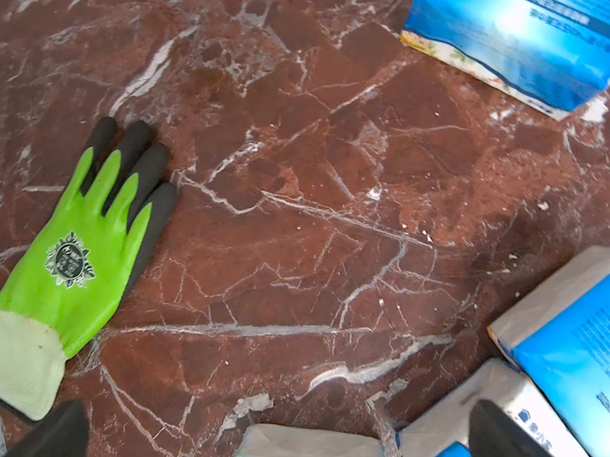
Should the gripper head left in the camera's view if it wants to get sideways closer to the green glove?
yes
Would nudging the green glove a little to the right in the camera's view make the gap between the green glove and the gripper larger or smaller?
smaller
